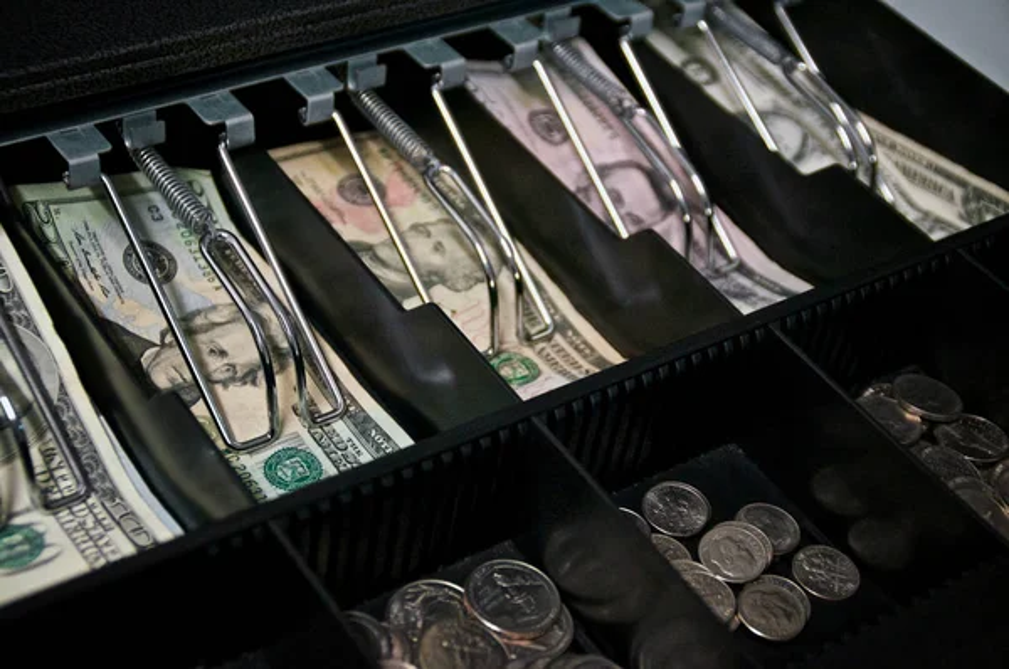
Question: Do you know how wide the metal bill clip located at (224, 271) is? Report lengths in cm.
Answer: about 2.7 centimeters

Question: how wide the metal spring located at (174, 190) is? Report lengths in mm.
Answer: about 6 millimeters

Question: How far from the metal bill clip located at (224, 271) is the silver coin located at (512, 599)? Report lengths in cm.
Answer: about 12.2 centimeters

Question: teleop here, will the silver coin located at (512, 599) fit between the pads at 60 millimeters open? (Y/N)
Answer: Y

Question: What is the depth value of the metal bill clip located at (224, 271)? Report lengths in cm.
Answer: about 55.6 centimeters

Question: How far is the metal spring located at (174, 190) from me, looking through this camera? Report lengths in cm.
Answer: about 55.0 centimeters

